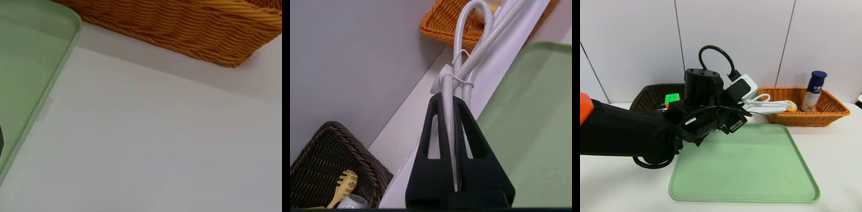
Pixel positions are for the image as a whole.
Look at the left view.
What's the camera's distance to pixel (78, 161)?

~31.3 centimetres.

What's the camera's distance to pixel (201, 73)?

~43.7 centimetres.

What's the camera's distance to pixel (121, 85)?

~39.1 centimetres.

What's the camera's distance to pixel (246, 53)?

~43.2 centimetres.

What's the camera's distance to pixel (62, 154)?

~31.4 centimetres.

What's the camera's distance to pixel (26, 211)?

~27.0 centimetres.

